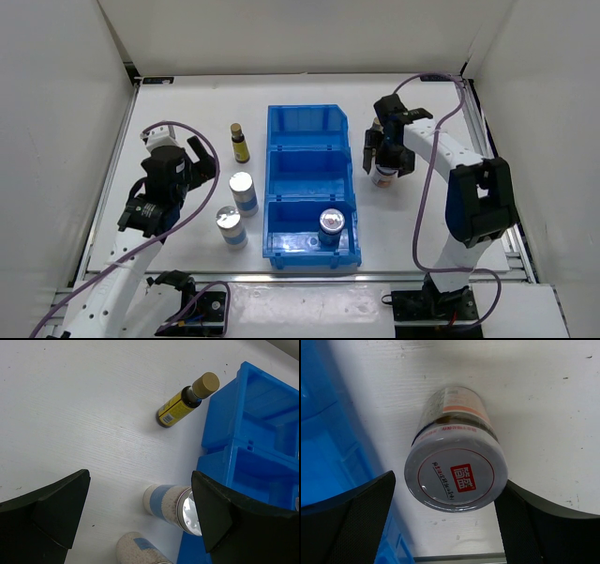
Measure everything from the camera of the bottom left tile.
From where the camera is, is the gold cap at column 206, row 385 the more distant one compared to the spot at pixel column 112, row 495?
no
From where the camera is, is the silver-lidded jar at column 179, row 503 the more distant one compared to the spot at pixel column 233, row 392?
no
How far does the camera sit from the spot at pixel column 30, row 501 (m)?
0.083 meters
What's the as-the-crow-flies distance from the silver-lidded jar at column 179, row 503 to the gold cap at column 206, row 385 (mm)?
157 millimeters
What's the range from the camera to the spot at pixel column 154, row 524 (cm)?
34.6 centimeters
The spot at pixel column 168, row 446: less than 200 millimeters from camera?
no
